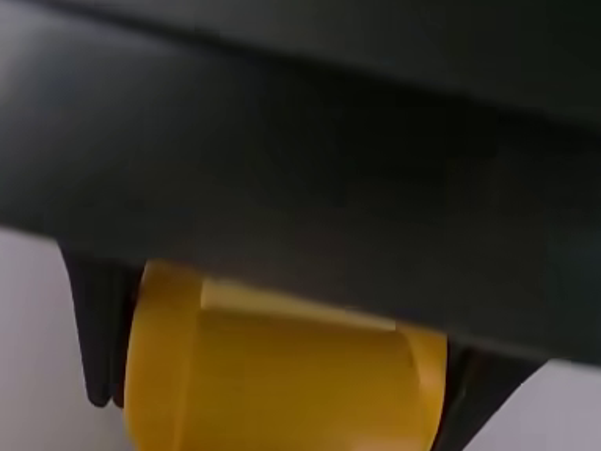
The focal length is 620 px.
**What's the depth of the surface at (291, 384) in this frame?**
8.5 centimetres

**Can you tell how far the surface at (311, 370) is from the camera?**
8.7 centimetres

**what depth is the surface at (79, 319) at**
10.4 centimetres

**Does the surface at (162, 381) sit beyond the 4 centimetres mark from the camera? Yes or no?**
yes

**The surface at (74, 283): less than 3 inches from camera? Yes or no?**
no

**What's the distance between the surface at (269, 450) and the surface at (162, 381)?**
2.0 centimetres

